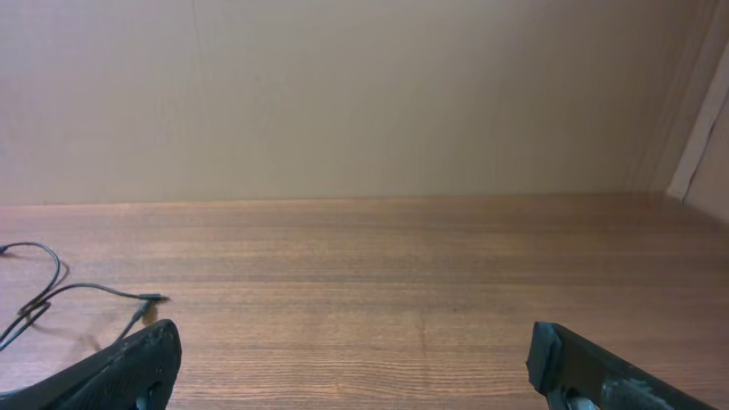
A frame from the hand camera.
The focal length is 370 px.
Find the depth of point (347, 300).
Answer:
The camera is 39.6 cm from point (347, 300).
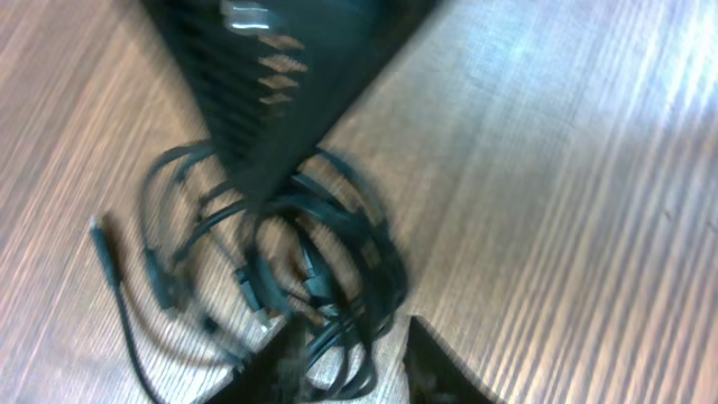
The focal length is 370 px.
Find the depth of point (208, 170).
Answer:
The camera is 20.9 cm from point (208, 170).
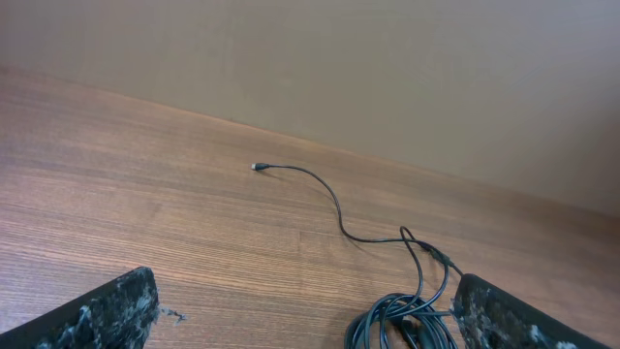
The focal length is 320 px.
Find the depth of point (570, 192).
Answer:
The camera is 76.8 cm from point (570, 192).
